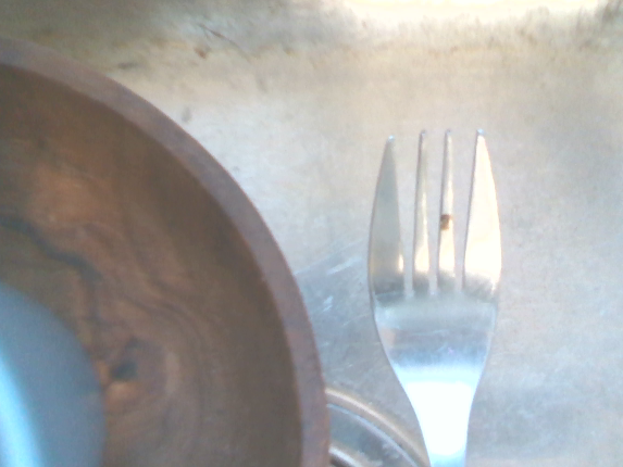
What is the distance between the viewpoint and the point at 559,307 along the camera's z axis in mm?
220

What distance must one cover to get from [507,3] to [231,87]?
10.0 cm

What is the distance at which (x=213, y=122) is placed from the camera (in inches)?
8.76

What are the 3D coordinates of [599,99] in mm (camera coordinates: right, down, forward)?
(99, -46, 229)

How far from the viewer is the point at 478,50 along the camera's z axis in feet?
0.749

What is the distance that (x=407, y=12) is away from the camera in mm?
228

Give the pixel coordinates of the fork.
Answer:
(435, 337)

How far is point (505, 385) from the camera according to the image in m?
0.216

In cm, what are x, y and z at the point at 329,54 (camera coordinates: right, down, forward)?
(0.6, -6.2, 22.6)

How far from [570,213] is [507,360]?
0.054 metres

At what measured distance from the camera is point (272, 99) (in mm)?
224

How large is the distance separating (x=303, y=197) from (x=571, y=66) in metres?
0.103

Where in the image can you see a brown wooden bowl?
(181, 320)

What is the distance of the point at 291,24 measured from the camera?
0.226m

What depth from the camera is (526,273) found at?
0.221m

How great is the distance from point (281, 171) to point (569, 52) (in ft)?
0.354
